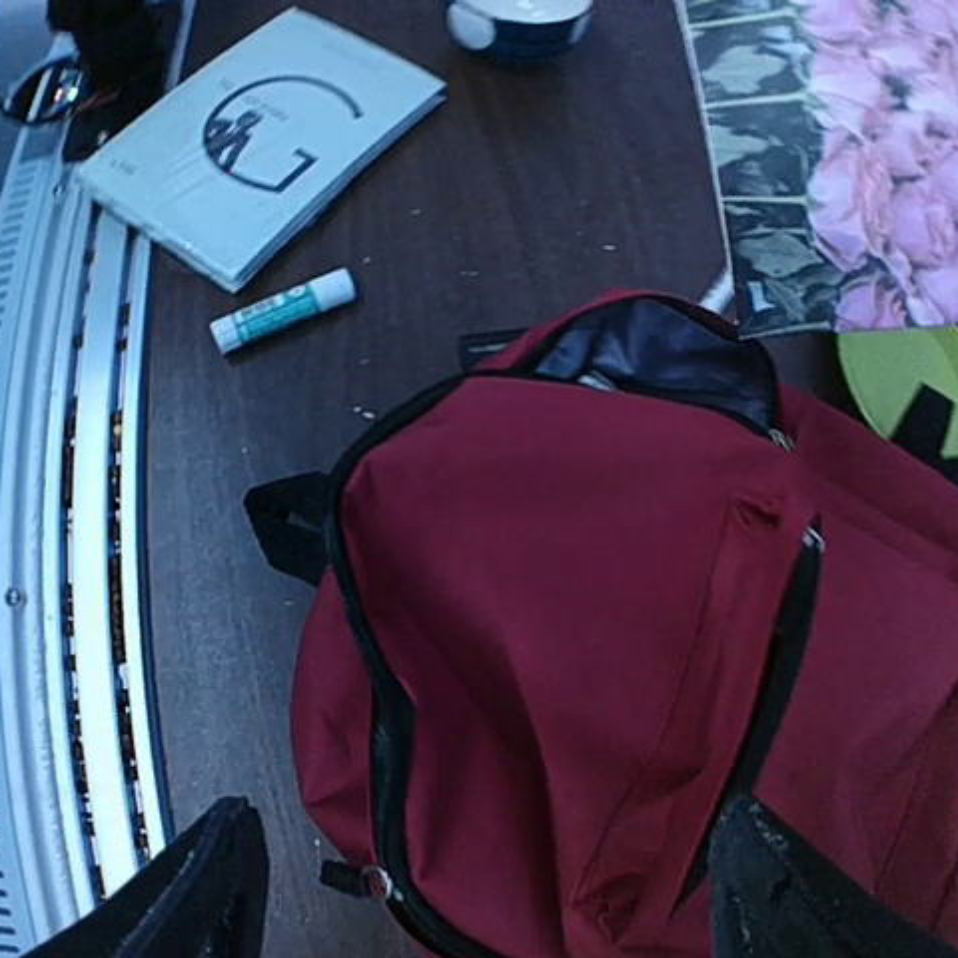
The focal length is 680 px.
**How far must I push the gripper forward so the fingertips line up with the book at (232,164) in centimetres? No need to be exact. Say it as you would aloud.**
thirty-six centimetres

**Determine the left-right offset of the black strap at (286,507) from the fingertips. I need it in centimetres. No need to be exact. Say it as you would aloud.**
ten centimetres left

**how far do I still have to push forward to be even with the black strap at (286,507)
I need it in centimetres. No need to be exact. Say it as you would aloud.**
twenty-three centimetres

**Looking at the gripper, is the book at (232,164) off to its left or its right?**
left

